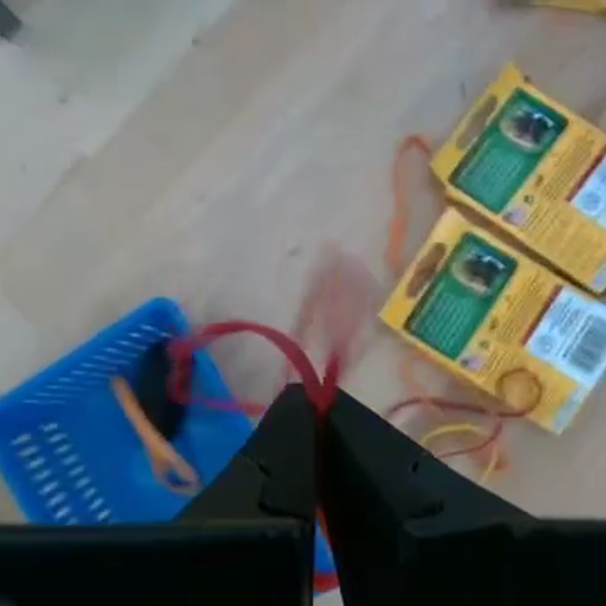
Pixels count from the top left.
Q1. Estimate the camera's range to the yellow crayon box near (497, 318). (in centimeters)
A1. Looks like 28.5 cm.

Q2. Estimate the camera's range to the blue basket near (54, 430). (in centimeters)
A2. Looks like 28.9 cm.

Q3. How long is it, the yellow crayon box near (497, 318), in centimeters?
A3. I make the yellow crayon box near (497, 318) about 11.1 cm.

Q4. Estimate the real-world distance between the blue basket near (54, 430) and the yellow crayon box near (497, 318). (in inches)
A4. Around 9.5 in, point to point.

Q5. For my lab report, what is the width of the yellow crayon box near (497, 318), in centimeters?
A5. About 7.0 cm.

